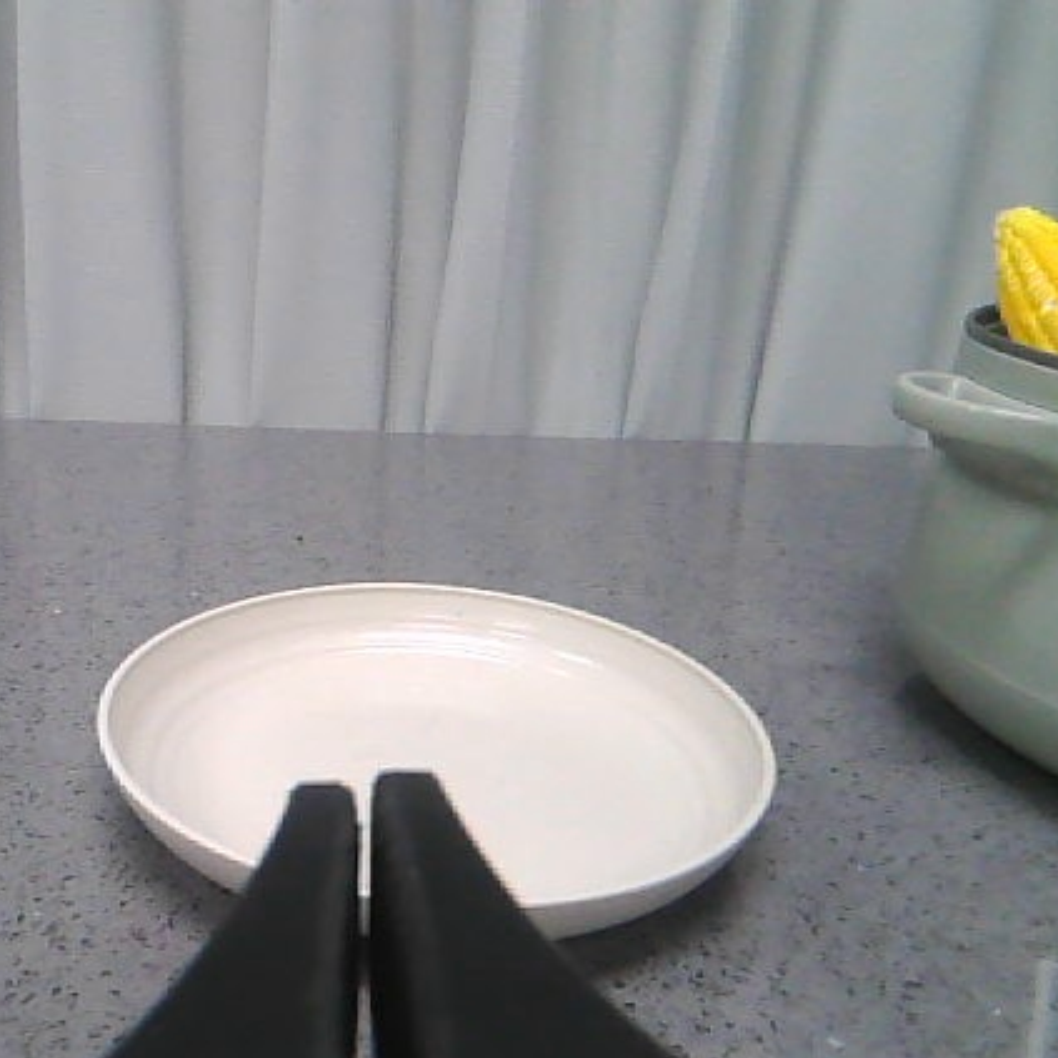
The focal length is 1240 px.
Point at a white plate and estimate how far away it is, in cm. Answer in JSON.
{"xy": [438, 739], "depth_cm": 39.7}
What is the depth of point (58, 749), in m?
0.395
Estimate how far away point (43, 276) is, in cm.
75.3
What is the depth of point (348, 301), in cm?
77.4
